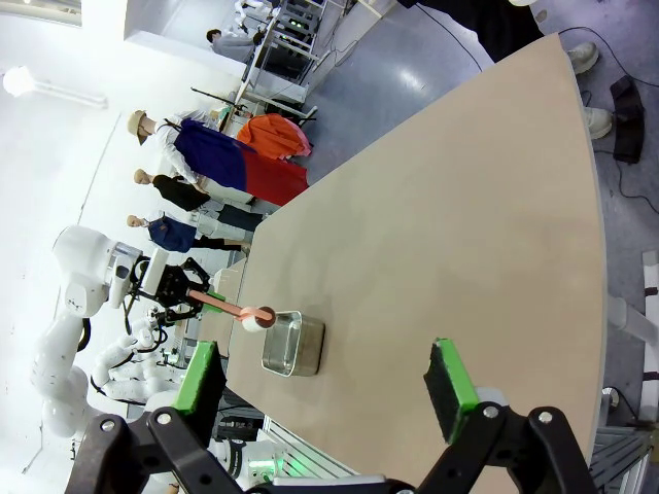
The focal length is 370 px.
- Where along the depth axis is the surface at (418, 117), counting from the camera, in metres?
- 0.613 m
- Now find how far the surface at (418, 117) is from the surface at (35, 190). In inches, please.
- 187.9 in
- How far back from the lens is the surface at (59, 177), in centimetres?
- 366.4 cm
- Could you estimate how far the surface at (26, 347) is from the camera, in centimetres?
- 325.5 cm
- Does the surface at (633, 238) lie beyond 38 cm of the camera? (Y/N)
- Y
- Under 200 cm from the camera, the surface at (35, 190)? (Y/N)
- N
